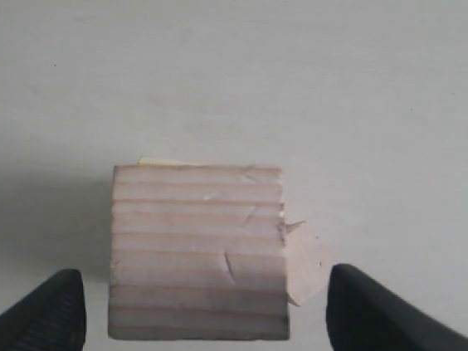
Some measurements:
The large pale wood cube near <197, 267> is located 1.9 centimeters from the end effector's fingertips.
